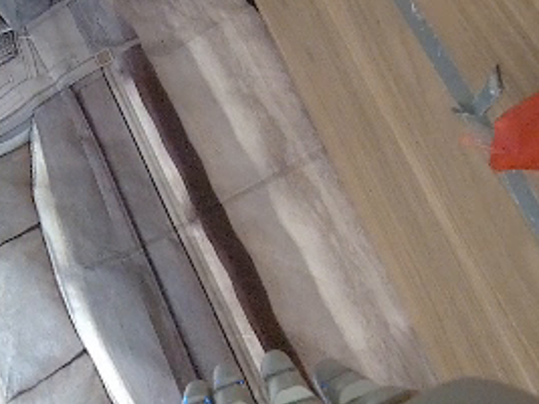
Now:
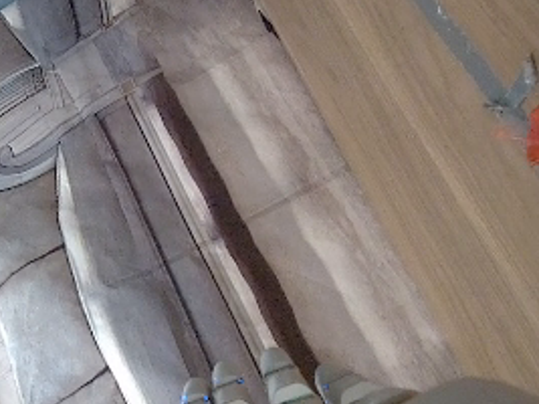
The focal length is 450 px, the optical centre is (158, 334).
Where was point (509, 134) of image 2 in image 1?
[474, 140]
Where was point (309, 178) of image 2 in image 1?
[287, 160]
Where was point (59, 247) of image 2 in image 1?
[35, 226]
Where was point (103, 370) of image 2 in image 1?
[81, 352]
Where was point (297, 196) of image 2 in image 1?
[274, 179]
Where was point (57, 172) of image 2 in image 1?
[31, 147]
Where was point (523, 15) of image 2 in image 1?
[491, 25]
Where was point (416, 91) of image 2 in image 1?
[390, 85]
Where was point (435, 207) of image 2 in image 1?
[405, 199]
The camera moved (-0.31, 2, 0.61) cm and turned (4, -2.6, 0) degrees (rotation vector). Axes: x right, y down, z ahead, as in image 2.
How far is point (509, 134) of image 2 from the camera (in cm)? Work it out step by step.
In image 1: (474, 140)
Lens distortion: small, but non-square pixels can throw off triangulation
Depth ≈ 28.1 cm
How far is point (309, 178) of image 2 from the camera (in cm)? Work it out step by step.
In image 1: (287, 160)
Lens distortion: small, but non-square pixels can throw off triangulation
Depth ≈ 58.8 cm
